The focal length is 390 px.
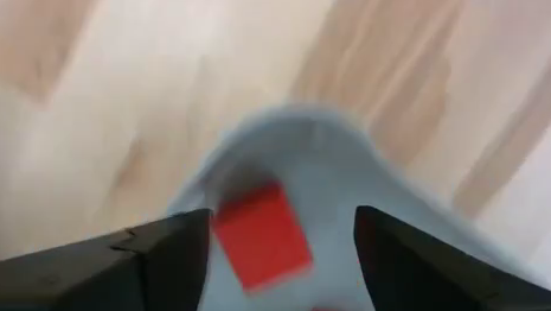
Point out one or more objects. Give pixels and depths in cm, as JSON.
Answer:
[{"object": "bin", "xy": [320, 196], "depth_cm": 17.7}]

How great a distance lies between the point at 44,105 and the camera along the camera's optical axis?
16.8 centimetres

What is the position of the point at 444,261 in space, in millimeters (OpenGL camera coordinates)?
(31, -20, -73)

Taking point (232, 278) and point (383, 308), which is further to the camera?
point (232, 278)

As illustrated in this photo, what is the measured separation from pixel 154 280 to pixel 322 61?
13.0 centimetres

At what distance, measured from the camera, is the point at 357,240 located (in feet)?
0.34

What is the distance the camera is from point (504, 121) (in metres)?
0.18

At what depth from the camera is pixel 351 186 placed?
0.582 feet

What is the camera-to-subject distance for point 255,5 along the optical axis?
0.17 meters

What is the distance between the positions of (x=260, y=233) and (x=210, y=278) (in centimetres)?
4.6

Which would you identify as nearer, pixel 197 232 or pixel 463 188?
pixel 197 232

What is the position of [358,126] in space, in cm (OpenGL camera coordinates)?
(3.7, 1.3, -17.5)

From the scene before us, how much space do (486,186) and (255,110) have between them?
0.11 meters

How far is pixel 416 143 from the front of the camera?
177mm

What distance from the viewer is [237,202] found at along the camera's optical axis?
170 millimetres

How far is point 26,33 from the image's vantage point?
0.16 m
